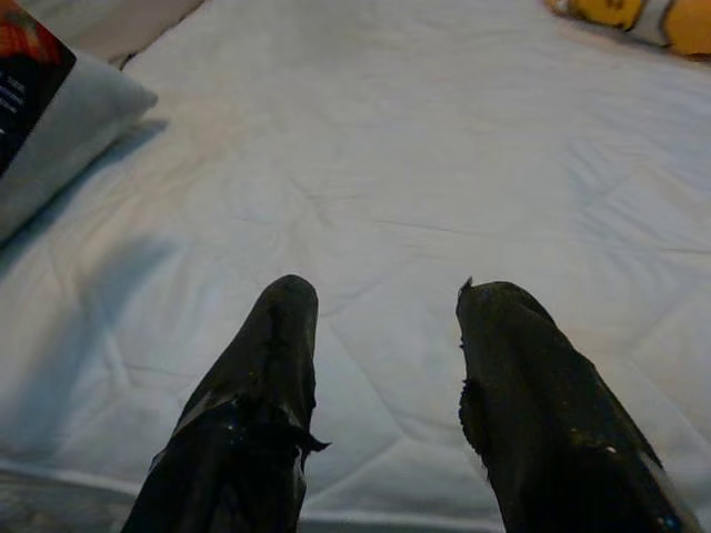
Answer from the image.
The white mattress at (422, 144) lies at roughly 50.2 cm from the camera.
The depth of pixel (283, 168) is 49.6 cm.
The estimated depth of pixel (398, 408) from the camera is 29.6 cm.
Straight-line distance, the white mattress at (422, 144) to pixel (283, 168): 15.7 cm.
The real-world distance between pixel (61, 268) and pixel (144, 58) is approximately 61.1 cm.
